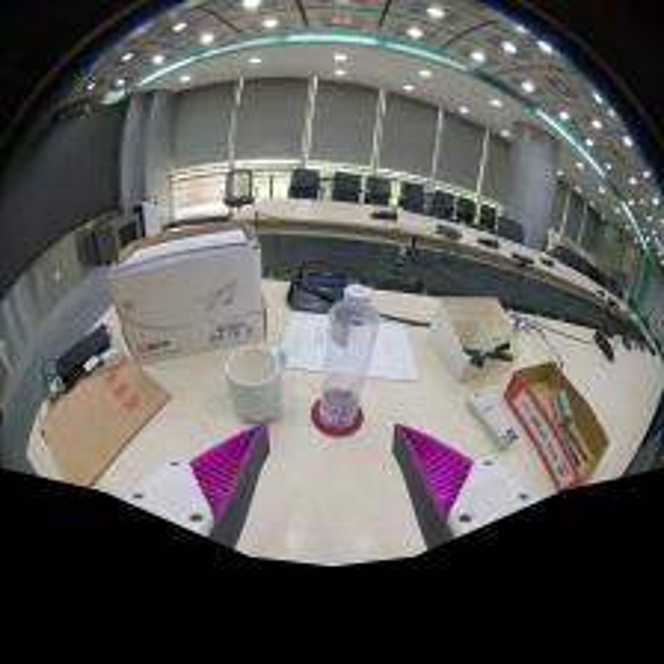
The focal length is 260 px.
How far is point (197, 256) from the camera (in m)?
0.391
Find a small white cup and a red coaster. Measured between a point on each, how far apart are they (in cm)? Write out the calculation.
Small white cup: at (247, 392), depth ≈ 34.7 cm
Red coaster: at (315, 419), depth ≈ 42.2 cm
Offset in the image plane ≈ 11.1 cm
Depth offset = 42.2 − 34.7 = 7.5 cm
Distance = √(offset in the image plane² + depth offset²) = √(11.1² + 7.5²) = 13.4 cm
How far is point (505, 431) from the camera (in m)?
0.385
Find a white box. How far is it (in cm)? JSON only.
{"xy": [203, 297], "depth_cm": 43.9}
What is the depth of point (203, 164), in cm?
362.9
